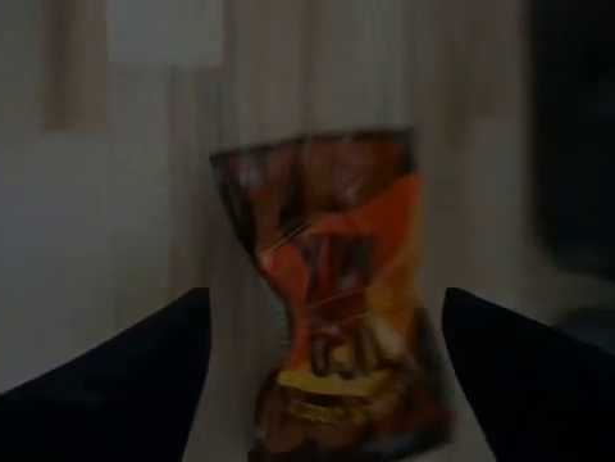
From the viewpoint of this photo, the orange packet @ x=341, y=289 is 6.0 inches away.
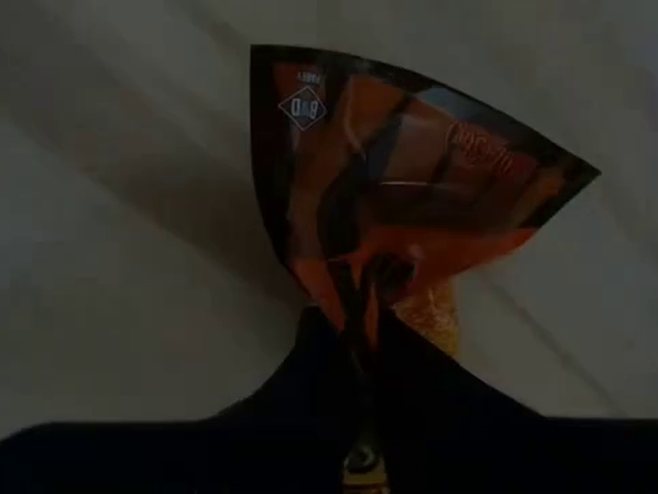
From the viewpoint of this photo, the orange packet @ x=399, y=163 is 3.6 inches away.
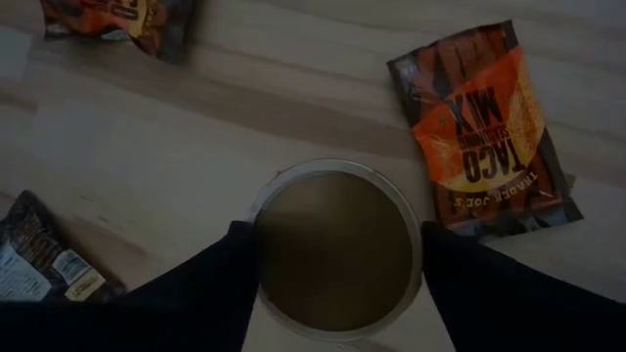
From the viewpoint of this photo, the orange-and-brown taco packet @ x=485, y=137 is 7.2 inches away.
